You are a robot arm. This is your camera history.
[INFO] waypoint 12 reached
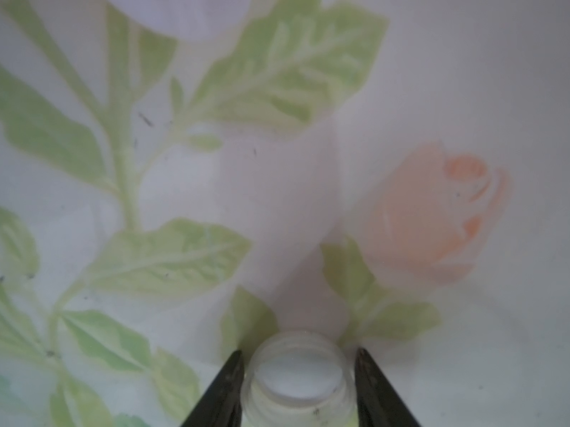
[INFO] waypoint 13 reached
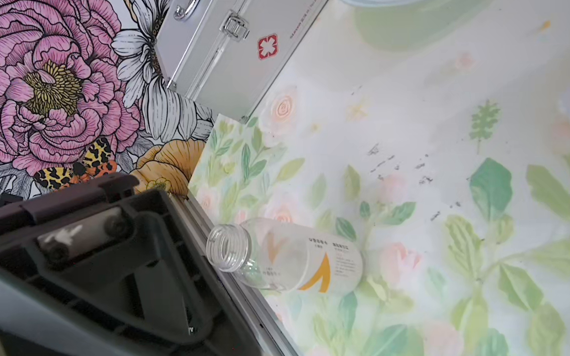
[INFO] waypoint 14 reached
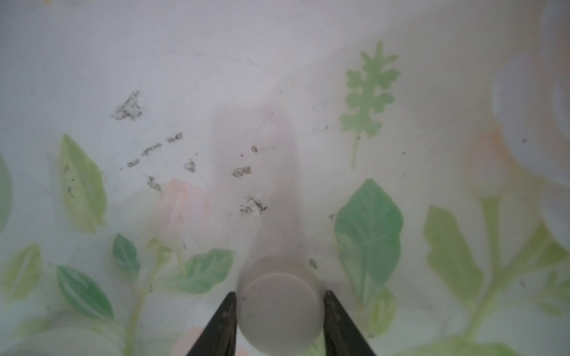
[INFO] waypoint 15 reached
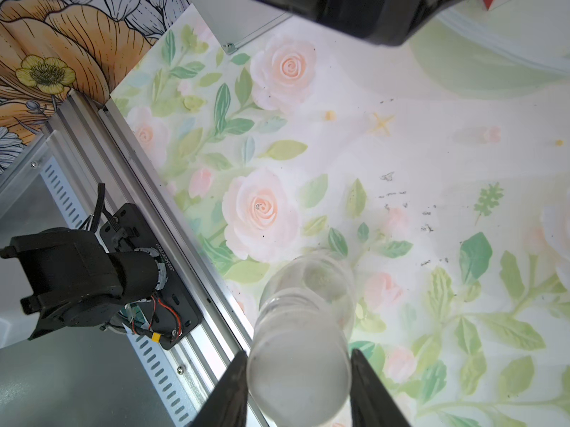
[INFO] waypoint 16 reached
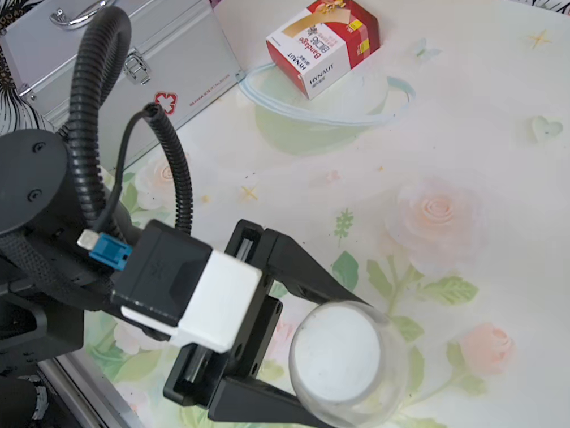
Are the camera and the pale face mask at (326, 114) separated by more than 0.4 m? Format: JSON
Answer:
{"result": true}
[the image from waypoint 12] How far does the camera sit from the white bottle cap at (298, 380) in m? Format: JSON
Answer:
{"result_m": 0.092}
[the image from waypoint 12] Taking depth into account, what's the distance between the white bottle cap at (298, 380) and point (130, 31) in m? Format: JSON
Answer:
{"result_m": 0.119}
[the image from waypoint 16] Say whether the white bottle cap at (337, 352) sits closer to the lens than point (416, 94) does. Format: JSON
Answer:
{"result": true}
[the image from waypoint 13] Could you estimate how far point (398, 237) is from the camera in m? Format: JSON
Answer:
{"result_m": 0.383}
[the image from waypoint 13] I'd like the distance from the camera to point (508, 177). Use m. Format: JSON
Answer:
{"result_m": 0.333}
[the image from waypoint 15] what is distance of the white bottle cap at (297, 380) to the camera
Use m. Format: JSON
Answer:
{"result_m": 0.083}
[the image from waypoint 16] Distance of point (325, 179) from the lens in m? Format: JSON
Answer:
{"result_m": 0.494}
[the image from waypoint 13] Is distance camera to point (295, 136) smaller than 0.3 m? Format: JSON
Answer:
{"result": false}
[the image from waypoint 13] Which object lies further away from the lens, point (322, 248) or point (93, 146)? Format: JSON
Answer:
{"result": "point (93, 146)"}
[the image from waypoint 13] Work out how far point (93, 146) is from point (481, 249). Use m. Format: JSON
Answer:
{"result_m": 0.642}
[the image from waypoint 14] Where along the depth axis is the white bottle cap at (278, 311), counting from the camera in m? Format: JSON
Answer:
{"result_m": 0.084}
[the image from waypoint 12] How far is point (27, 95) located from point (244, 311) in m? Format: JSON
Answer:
{"result_m": 0.089}
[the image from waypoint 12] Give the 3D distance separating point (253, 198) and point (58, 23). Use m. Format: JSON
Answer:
{"result_m": 0.066}
